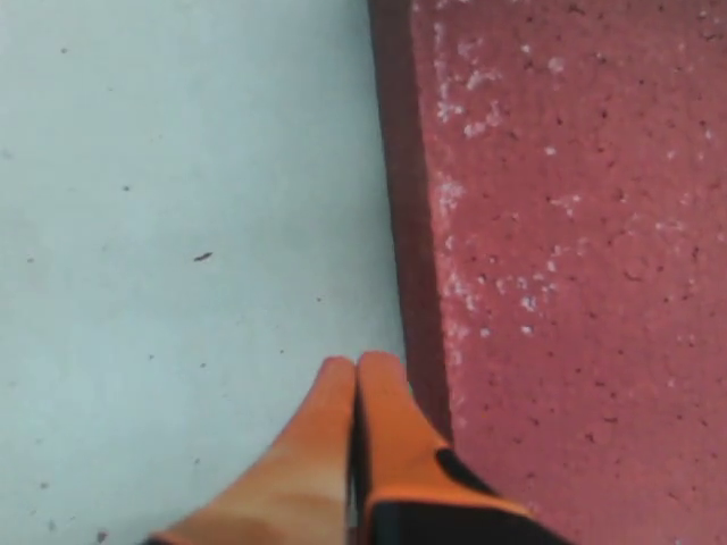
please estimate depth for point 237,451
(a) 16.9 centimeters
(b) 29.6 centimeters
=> a
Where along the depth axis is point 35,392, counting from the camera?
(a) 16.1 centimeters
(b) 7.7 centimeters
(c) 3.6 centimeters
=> a
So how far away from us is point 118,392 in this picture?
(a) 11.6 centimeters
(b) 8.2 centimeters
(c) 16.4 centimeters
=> c
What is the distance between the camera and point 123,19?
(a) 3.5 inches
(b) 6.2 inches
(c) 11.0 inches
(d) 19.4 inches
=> b
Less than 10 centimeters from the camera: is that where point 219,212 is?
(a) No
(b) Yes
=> a
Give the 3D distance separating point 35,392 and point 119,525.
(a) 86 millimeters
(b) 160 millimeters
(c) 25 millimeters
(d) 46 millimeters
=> d
